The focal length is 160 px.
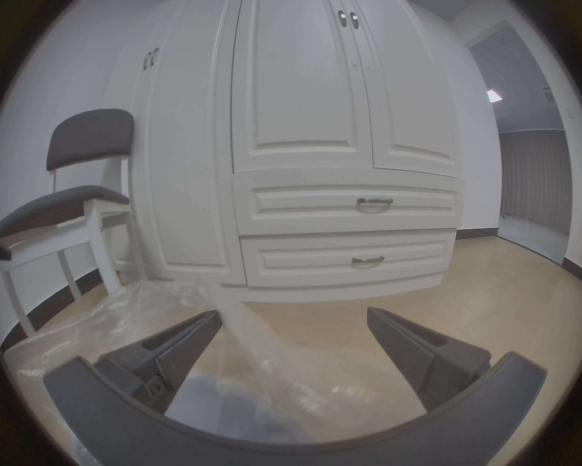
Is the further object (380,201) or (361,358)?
(380,201)

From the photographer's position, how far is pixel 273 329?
0.424m

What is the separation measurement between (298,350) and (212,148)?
0.602 m

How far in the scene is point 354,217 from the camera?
42.4 centimetres

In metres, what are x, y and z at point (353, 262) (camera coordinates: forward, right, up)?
(0.473, 0.199, -0.092)

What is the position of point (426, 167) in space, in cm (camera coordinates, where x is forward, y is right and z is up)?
(38.2, 43.5, 20.9)

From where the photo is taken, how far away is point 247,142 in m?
0.391

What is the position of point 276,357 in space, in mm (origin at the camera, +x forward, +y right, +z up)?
(326, -35, -306)

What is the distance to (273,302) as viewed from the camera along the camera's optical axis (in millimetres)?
539

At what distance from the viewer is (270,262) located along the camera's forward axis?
484 mm

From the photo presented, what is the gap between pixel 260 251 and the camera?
47.7 cm

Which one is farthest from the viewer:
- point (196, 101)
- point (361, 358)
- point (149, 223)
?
point (149, 223)

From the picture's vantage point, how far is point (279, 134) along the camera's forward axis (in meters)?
0.384

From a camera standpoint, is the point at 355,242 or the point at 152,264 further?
the point at 152,264

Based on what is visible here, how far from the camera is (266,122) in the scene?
0.375 metres

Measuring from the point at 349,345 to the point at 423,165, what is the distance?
573 mm

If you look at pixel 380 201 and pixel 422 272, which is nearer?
pixel 380 201

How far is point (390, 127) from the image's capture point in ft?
1.188

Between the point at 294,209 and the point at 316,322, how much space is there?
34.3 centimetres

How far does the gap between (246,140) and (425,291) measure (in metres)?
0.840

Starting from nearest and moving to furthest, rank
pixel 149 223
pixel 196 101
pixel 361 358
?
pixel 361 358 → pixel 196 101 → pixel 149 223

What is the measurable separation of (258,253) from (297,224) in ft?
0.498

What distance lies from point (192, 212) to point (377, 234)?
583 millimetres
